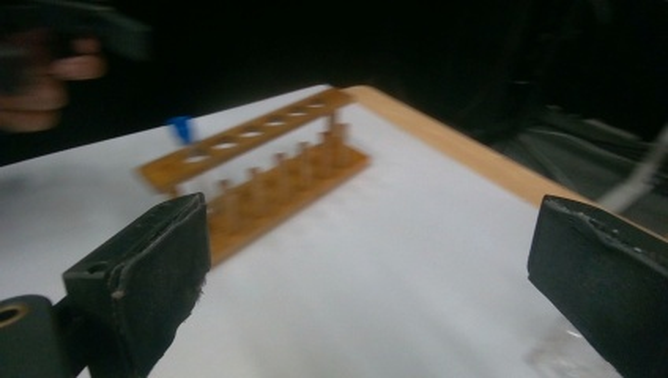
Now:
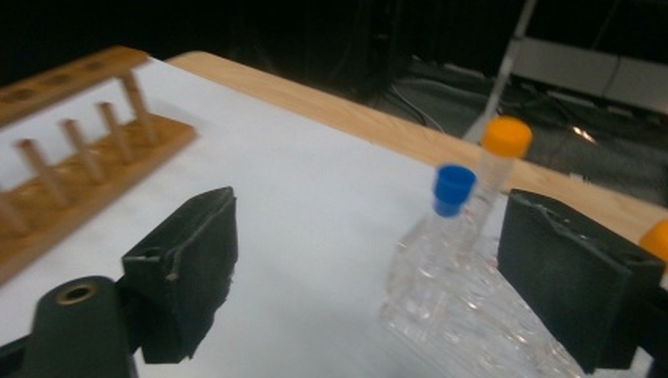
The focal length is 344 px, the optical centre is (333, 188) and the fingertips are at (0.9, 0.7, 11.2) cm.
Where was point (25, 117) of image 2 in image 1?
[278, 136]
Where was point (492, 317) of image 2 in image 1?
out of view
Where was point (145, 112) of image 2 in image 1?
[340, 141]
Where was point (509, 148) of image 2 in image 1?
out of view
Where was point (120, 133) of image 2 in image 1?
[326, 155]
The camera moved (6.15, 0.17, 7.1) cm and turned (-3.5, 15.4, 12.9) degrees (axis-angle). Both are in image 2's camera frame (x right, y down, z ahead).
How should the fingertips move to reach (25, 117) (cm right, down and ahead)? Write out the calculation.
Same point in image 1: (278, 136)
Lens distortion: small
Corrected for the turn = (278, 136) rotated by (3.5, -15.4, -12.9) degrees = (162, 135)
Shift in x = 162 − 25 = 137 px
Pixels from centre = 162 − 333 = -171 px
Depth = (focal length × move right − pixels from centre × move ahead) ÷ shift = (344 × 6.15 − (-171) × 7.1) ÷ 137 = (2115.6 − (-1214.1)) ÷ 137 = 3329.7 ÷ 137 = 24.3 cm
Right of the camera ≈ -21.9 cm
Down from the camera ≈ -5.1 cm
From the fingertips = (right, down, depth) − fingertips = (-21.9, -5.1, 24.3) − (0.9, 0.7, 11.2) = (-22.8, -5.8, 13.1) cm
Between the fingers? no
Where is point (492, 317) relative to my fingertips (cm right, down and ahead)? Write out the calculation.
Same point in image 1: out of view, so can't triangulate
Depth by eye ≈ 15.9 cm
Right of the camera = (x − centre x) × depth ÷ focal length = (492 − 333) × 15.9 ÷ 344 = 7.3 cm
Down from the camera = (y − centre y) × depth ÷ focal length = (317 − 188) × 15.9 ÷ 344 = 6.0 cm
From the fingertips = (right, down, depth) − fingertips = (7.3, 6.0, 15.9) − (0.9, 0.7, 11.2) = (6.4, 5.3, 4.7) cm
Between the fingers? no
